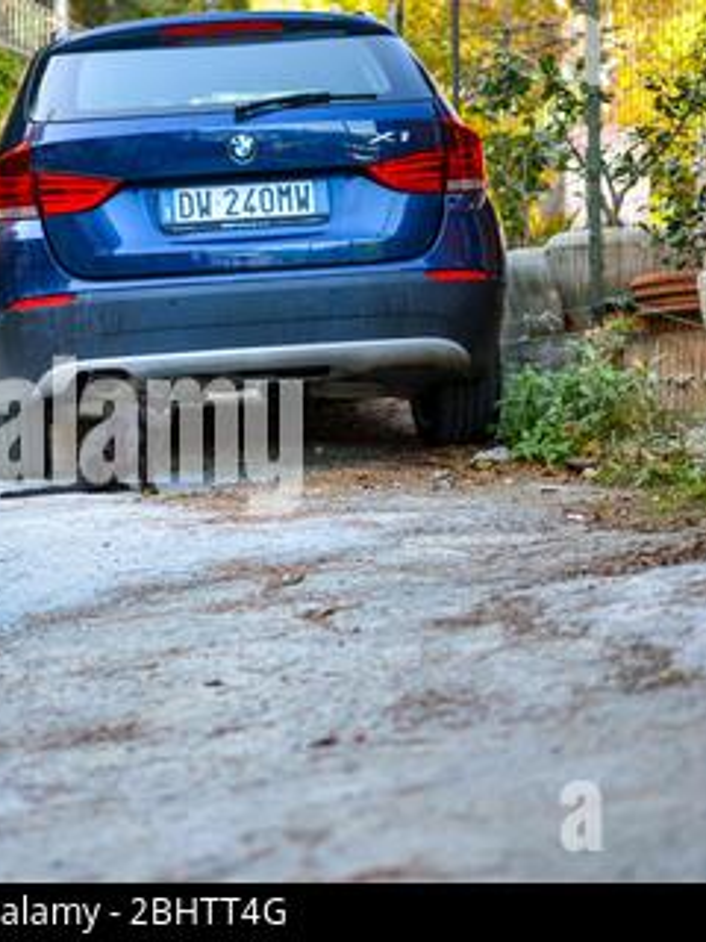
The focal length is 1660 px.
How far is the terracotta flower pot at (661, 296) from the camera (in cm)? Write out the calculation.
Endpoints: (631, 299), (700, 299)
Physical size ≈ 30.1 cm
Size in the image = 700 − 631 = 69 px
Depth = focal length × physical size ÷ size in the image = 1660 × 30.1 ÷ 69 = 724.1 cm
